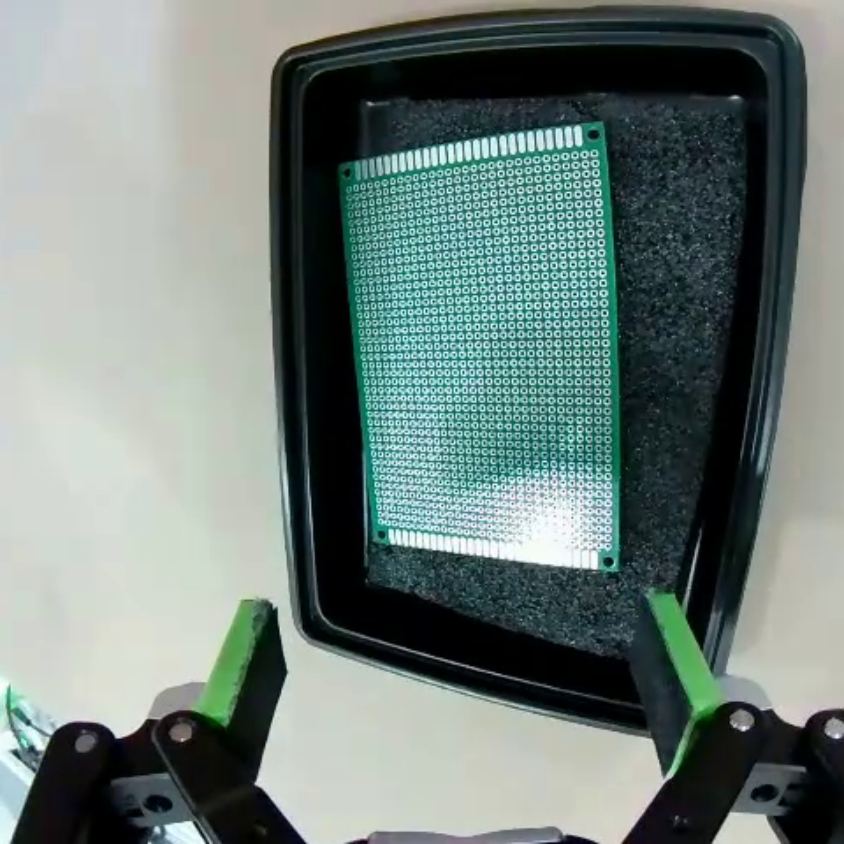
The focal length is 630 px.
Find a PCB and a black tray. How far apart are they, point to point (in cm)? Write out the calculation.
PCB: at (486, 343), depth ~ 17.2 cm
Black tray: at (291, 352), depth ~ 17.9 cm
Offset across the image ~ 5.6 cm
Depth offset = 17.9 - 17.2 = 0.7 cm
Straight-line distance = sqrt(offset across the image**2 + depth offset**2) = sqrt(5.6**2 + 0.7**2) = 5.6 cm
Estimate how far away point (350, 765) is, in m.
0.262
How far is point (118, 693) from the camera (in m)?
0.343
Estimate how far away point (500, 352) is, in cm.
17.1
